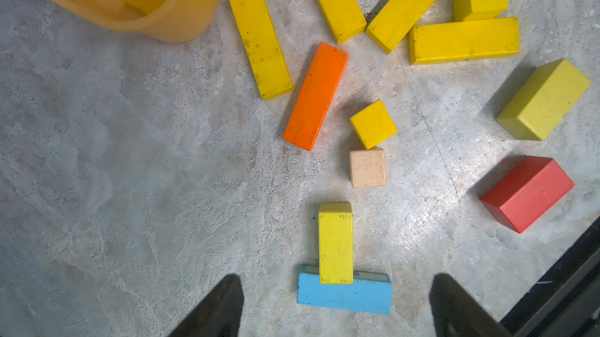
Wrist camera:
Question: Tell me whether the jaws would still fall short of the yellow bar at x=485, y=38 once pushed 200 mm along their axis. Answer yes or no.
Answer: No

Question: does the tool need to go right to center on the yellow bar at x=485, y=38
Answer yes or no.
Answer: Yes

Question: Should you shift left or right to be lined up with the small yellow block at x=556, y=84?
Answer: Right

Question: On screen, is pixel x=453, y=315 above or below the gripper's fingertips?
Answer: Below

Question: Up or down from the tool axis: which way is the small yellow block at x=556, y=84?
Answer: Up

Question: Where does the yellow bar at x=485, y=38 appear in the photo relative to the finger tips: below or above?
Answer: Above

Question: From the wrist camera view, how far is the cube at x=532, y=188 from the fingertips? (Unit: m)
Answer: 0.193 m

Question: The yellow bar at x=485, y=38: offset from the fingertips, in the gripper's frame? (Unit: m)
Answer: 0.130 m to the right, 0.066 m up and 0.167 m forward

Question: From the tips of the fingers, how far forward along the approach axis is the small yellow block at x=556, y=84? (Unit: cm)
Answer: 13.4 cm

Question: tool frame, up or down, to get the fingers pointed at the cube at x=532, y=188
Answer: Down

